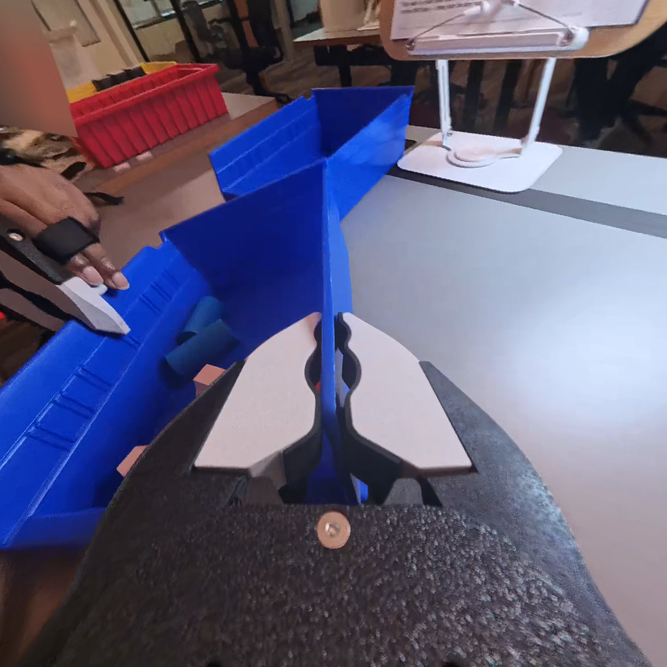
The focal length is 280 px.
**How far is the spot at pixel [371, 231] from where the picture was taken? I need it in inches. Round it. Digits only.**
16

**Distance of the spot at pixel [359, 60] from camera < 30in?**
No

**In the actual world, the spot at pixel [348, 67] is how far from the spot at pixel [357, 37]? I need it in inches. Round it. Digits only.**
23

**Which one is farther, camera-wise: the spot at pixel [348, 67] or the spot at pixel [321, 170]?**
spot at pixel [348, 67]

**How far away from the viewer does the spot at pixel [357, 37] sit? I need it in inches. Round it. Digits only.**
62

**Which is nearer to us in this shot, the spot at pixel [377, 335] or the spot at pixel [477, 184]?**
spot at pixel [377, 335]

